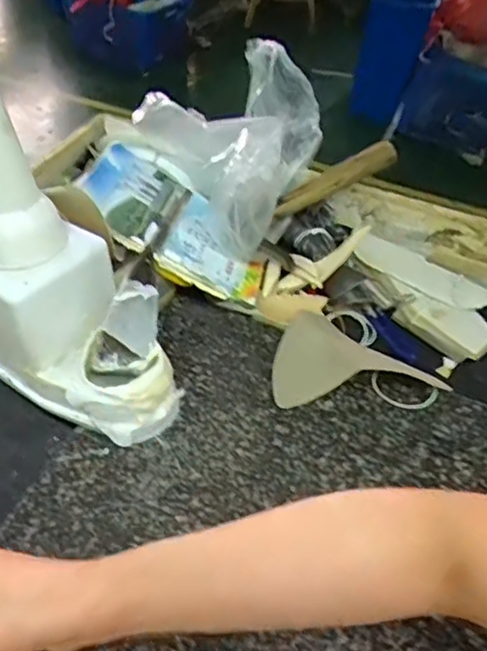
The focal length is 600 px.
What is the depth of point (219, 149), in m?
0.601
